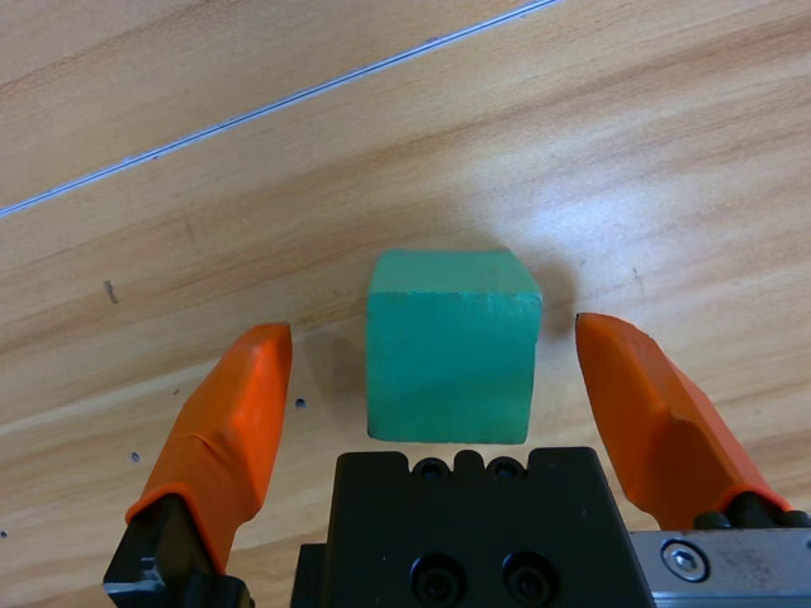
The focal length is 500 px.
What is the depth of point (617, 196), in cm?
14.3
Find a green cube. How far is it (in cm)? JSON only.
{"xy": [453, 342], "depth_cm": 11.7}
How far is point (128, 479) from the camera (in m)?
0.184
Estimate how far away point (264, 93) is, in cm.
13.7
